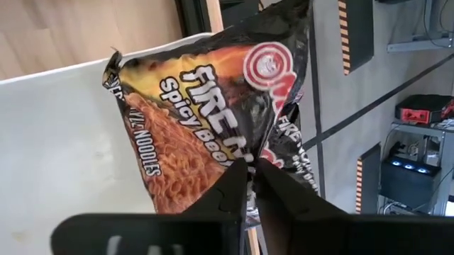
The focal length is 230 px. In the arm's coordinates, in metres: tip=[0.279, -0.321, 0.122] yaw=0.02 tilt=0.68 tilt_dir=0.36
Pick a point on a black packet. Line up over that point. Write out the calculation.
Black packet: at (206, 105)
Spot straight below the gripper: (159, 133)
Gap right in the picture ≈ -0.017 m (measured parallel to the ground, though from here the point appears right of the landing spot)
Gap up in the picture ≈ 0.029 m
Picture right, in the arm's axes = (cos(yaw), sin(yaw)) = (cos(0.02), sin(0.02)) = (1.000, 0.020)
Picture up, in the arm's axes = (-sin(yaw), cos(yaw)) = (-0.020, 1.000)
Move = gap right · picture right + gap up · picture up = -0.017 · (1.000, 0.020) + 0.029 · (-0.020, 1.000) = (-0.018, 0.029) m
New position = tip + move = (0.279, -0.321) + (-0.018, 0.029) = (0.261, -0.292) m
Length of the move = √((-0.018)² + 0.029²) = 0.034 m
Lined up before the move (within 0.02 m)? 0.034 ≥ 0.02, so no
